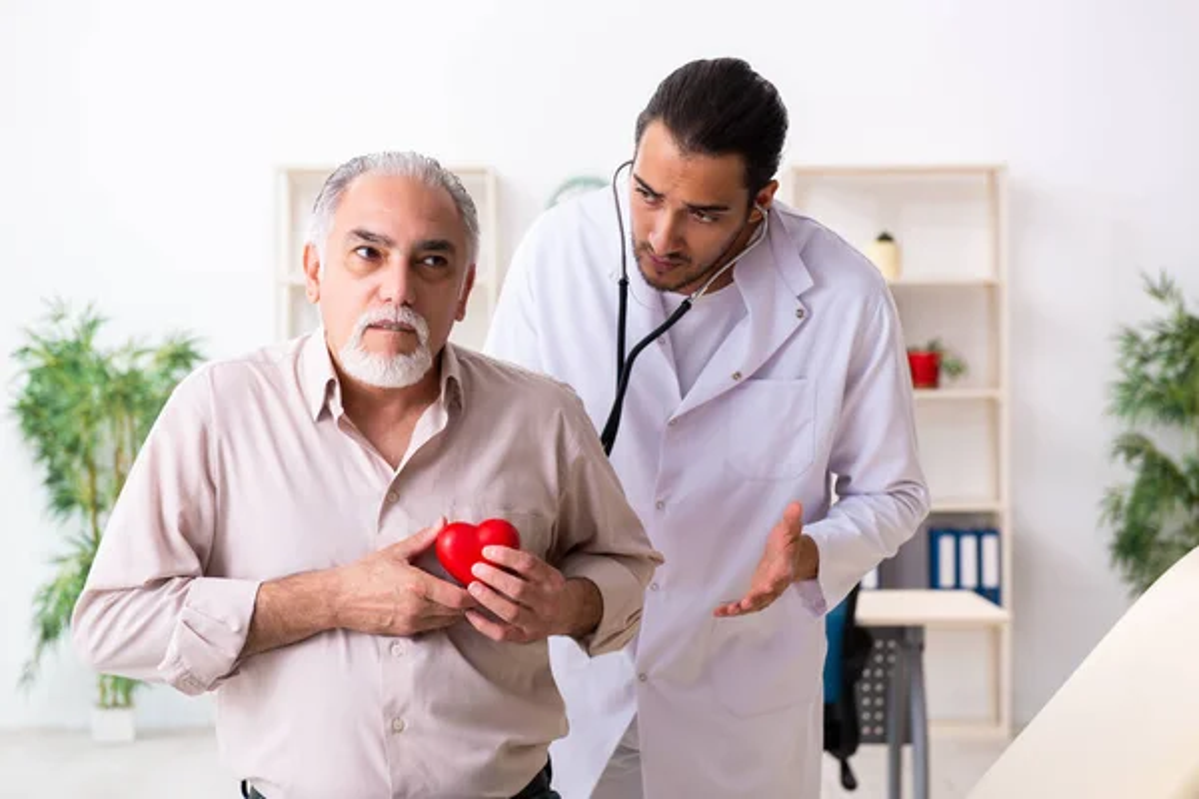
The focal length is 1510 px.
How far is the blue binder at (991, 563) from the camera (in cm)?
567.6
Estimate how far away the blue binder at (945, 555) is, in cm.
568.0
